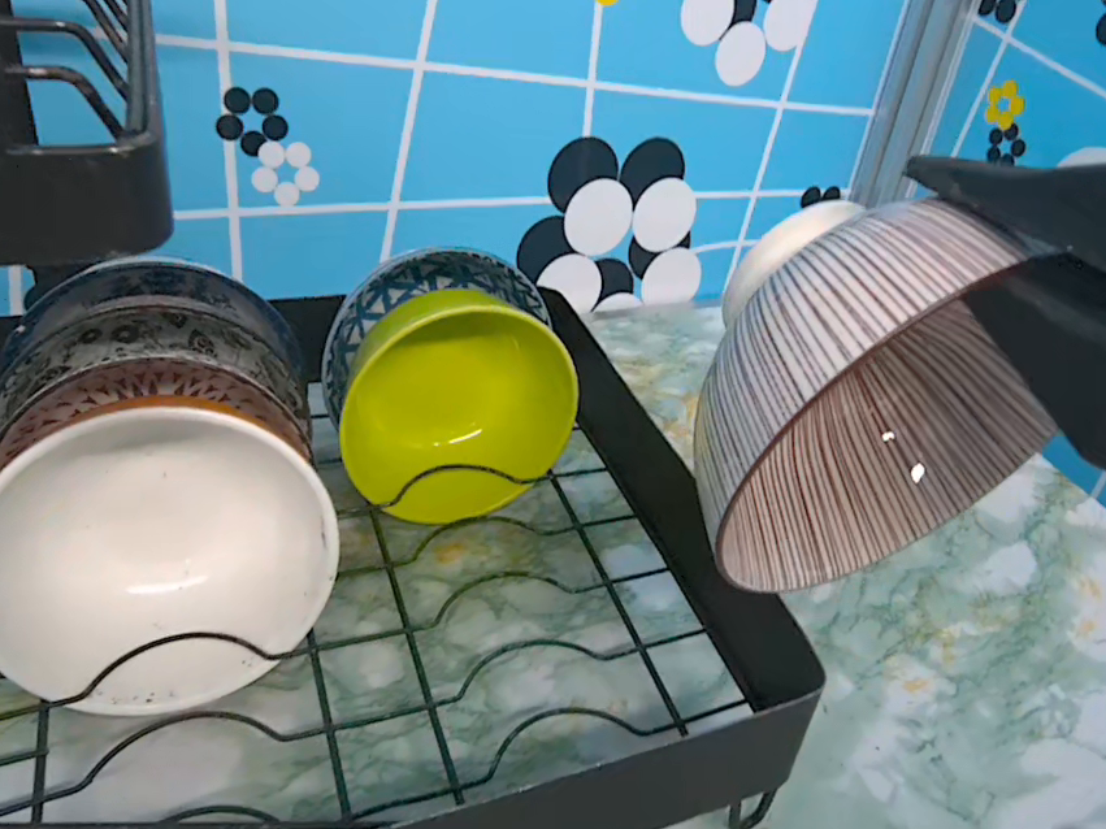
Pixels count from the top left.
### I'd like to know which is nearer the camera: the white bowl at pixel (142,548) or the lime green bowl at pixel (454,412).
the white bowl

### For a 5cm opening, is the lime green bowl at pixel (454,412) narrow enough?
no

